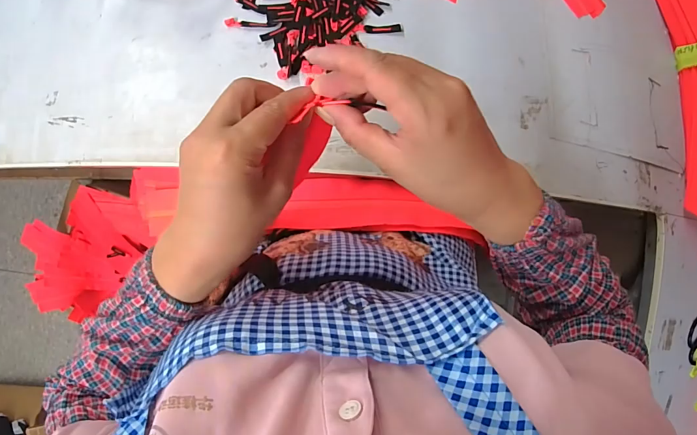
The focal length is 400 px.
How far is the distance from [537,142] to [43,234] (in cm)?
111.9

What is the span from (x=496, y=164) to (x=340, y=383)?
0.500ft

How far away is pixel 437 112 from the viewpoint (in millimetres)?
195

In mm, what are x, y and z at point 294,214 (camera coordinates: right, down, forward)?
(-67, -4, 494)

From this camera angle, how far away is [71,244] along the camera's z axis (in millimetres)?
894

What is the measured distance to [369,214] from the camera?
18.88 inches

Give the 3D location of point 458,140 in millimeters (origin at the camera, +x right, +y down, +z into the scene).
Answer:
(58, -41, 203)

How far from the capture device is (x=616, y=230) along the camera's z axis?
1133mm

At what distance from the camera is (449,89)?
0.648ft

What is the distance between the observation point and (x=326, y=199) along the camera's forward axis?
0.490 meters

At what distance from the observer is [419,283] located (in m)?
0.390

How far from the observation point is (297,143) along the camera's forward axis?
0.251 meters

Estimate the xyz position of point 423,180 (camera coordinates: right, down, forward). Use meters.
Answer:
(0.043, -0.021, 0.226)

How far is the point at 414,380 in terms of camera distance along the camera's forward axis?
199 mm
